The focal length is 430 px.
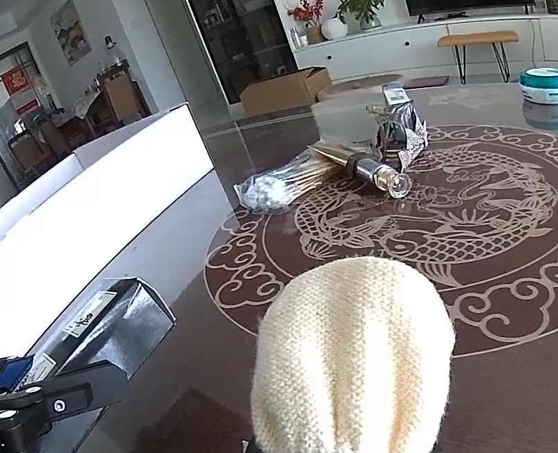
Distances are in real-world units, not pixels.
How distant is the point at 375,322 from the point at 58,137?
17.019 feet

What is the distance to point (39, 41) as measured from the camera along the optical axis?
4.908 m

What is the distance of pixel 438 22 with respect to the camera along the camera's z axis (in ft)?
8.203

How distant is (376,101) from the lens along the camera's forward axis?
61.9cm

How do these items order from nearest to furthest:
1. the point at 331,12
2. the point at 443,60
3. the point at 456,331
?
the point at 456,331 < the point at 443,60 < the point at 331,12

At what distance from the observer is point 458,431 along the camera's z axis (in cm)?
15.0

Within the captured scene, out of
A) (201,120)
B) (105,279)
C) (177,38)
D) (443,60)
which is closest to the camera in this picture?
(105,279)

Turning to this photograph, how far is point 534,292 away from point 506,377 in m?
0.061

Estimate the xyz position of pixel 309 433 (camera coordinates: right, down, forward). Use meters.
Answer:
(0.006, 0.044, 0.084)

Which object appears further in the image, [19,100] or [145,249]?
[19,100]

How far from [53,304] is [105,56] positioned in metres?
5.008

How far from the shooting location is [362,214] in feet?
1.096

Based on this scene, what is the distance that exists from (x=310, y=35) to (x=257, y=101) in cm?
69.6

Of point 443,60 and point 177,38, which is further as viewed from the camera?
point 177,38

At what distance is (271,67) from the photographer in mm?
3479

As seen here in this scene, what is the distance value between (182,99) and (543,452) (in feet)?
17.016

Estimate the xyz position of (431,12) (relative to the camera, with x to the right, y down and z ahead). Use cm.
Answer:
(98.1, -156.8, 262.6)

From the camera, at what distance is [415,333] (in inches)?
3.75

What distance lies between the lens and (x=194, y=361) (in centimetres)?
25.5

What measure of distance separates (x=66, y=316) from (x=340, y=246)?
0.283 meters

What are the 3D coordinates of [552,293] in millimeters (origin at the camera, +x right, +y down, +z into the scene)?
(146, 30, 193)

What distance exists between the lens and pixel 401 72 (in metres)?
2.834

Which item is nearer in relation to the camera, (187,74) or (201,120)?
(201,120)
